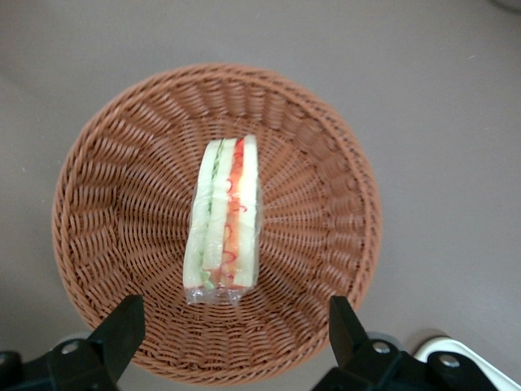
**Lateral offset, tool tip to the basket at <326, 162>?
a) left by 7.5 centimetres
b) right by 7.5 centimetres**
b) right by 7.5 centimetres

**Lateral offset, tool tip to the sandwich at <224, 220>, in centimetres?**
Left by 1.6 centimetres

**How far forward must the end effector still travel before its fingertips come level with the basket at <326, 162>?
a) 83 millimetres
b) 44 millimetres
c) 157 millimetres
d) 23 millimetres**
c) 157 millimetres

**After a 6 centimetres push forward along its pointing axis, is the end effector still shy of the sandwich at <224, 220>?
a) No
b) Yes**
b) Yes

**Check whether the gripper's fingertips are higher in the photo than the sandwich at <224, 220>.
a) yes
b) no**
b) no

